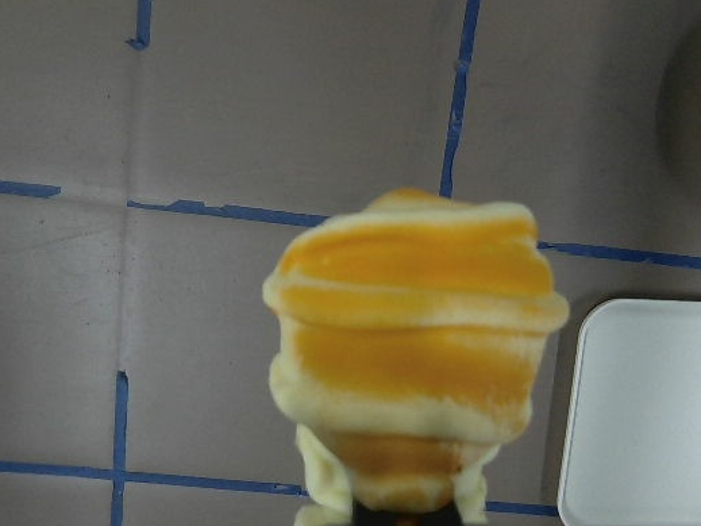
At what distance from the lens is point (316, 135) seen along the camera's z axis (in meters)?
0.492

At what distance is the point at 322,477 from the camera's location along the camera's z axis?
139 mm

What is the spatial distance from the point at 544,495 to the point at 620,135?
0.318 meters

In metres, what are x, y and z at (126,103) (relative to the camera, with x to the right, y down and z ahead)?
(-0.171, -0.121, 0.481)

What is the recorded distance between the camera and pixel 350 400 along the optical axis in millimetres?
126

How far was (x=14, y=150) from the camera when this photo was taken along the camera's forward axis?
0.484 metres

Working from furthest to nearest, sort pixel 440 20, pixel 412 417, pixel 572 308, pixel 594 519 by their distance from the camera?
pixel 594 519
pixel 572 308
pixel 440 20
pixel 412 417

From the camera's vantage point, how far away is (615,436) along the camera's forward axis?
550 mm

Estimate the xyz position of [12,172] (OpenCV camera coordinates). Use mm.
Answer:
(-261, -70, 487)

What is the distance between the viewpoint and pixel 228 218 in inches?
19.71

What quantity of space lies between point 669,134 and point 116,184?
0.439 m

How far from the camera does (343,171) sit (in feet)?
1.634

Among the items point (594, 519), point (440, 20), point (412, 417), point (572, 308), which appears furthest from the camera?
point (594, 519)

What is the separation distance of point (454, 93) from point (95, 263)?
0.314 metres

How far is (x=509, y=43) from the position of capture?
1.588ft

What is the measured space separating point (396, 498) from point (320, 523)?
2.4 cm

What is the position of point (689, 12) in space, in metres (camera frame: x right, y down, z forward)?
(0.261, -0.193, 0.485)

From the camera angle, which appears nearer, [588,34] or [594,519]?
[588,34]

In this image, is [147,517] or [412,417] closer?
[412,417]

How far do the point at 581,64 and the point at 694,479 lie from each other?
0.379 meters

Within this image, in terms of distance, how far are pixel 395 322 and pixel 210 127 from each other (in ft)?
1.304

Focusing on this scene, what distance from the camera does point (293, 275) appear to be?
5.17 inches

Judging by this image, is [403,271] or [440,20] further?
[440,20]
